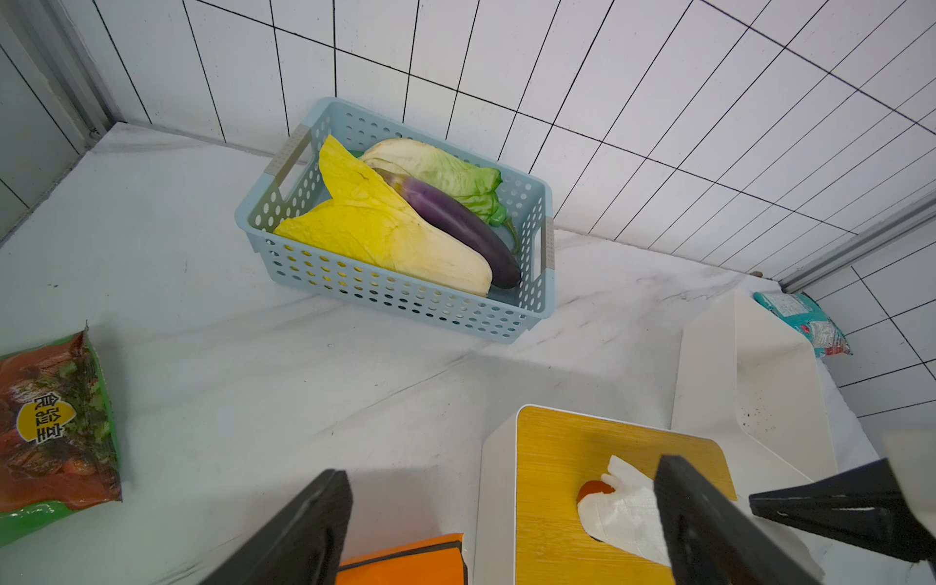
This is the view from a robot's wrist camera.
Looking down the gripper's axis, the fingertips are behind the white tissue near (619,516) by 7.2 cm.
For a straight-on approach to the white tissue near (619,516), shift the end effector 9.1 cm to the right and 13.8 cm down.
